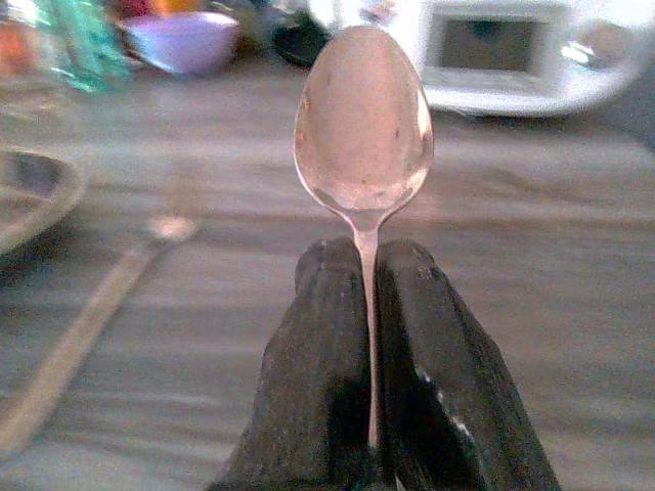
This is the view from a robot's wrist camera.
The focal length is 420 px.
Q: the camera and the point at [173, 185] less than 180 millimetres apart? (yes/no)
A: No
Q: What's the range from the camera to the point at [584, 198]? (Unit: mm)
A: 277 millimetres
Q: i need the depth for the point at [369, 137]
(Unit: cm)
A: 12.0 centimetres
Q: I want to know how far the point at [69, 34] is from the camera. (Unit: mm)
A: 466 millimetres
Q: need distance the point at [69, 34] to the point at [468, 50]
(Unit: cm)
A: 43.3 centimetres
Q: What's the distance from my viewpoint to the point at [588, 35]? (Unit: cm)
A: 35.0 centimetres
